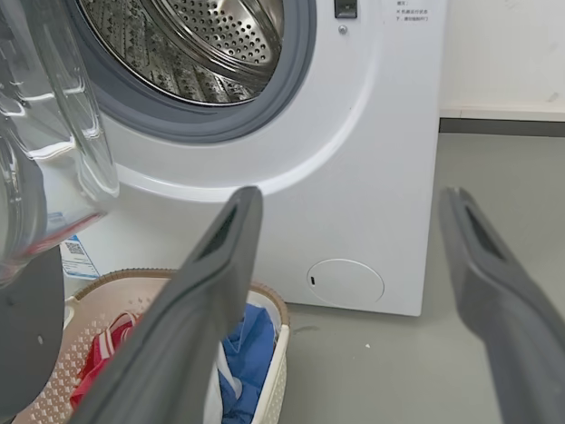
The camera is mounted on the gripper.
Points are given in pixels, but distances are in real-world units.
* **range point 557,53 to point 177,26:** 820 mm.
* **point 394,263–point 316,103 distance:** 253 mm.
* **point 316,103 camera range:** 500 mm.
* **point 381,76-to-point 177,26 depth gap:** 470 mm.
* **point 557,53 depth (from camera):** 897 mm.
